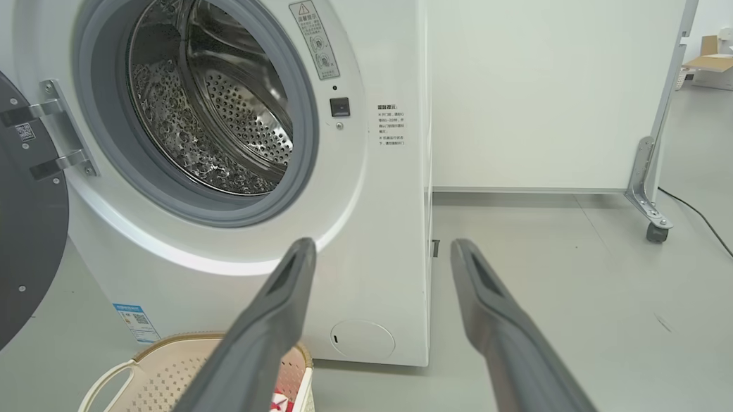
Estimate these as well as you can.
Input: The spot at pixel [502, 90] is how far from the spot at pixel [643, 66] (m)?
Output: 0.311 meters
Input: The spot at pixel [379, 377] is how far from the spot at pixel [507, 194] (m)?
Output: 0.774 meters
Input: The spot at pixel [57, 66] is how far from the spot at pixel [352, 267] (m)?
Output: 0.450 meters
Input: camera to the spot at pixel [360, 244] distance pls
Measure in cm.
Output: 45.3 centimeters
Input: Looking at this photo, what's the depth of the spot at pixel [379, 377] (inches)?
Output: 22.9 inches
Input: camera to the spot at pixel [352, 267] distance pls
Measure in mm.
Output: 476 millimeters
